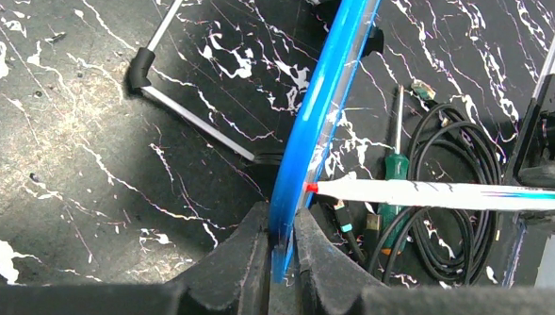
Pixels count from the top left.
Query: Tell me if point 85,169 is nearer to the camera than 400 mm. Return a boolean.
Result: True
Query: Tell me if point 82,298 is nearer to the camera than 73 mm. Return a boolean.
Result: True
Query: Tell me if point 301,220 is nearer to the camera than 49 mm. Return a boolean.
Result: False
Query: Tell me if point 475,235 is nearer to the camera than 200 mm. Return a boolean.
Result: False
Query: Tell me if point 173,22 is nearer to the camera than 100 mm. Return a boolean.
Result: False
